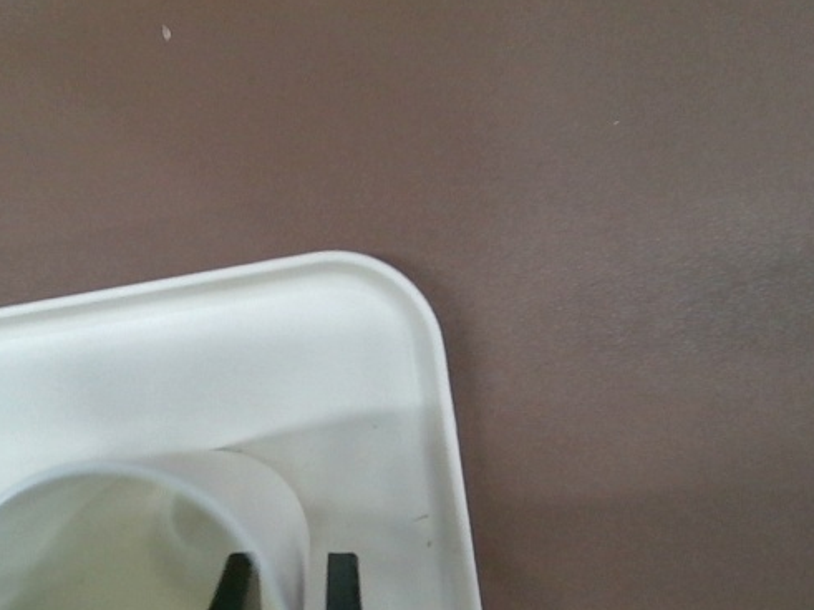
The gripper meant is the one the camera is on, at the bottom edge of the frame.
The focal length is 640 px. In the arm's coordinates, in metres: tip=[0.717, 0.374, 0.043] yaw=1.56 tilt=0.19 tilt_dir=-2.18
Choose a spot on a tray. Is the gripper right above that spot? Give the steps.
Tray: at (304, 363)
Going straight down, the gripper lands at: (292, 583)
Offset right in the image ~ -0.004 m
Offset up in the image ~ 0.056 m
Image right, in the arm's axes = (cos(yaw), sin(yaw)) = (cos(1.56), sin(1.56)) = (0.011, 1.000)
Image up, in the arm's axes = (-sin(yaw), cos(yaw)) = (-1.000, 0.011)
Move = offset right * image right + offset up * image up = -0.004 * (0.011, 1.000) + 0.056 * (-1.000, 0.011) = (-0.056, -0.003) m
Goal = tip + move = (0.717, 0.374) + (-0.056, -0.003) = (0.661, 0.371) m
Length of the move = sqrt((-0.056)**2 + (-0.003)**2) = 0.056 m
Lined up (within 0.02 m)? 0.056 >= 0.02, so no
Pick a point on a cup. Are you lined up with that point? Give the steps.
Cup: at (98, 551)
Going straight down, the gripper lands at: (292, 583)
Offset right in the image ~ -0.061 m
Offset up in the image ~ 0.002 m
Image right, in the arm's axes = (cos(yaw), sin(yaw)) = (cos(1.56), sin(1.56)) = (0.011, 1.000)
Image up, in the arm's axes = (-sin(yaw), cos(yaw)) = (-1.000, 0.011)
Move = offset right * image right + offset up * image up = -0.061 * (0.011, 1.000) + 0.002 * (-1.000, 0.011) = (-0.003, -0.061) m
Goal = tip + move = (0.717, 0.374) + (-0.003, -0.061) = (0.714, 0.313) m
Length of the move = sqrt((-0.003)**2 + (-0.061)**2) = 0.061 m
Lined up (within 0.02 m)? 0.061 >= 0.02, so no
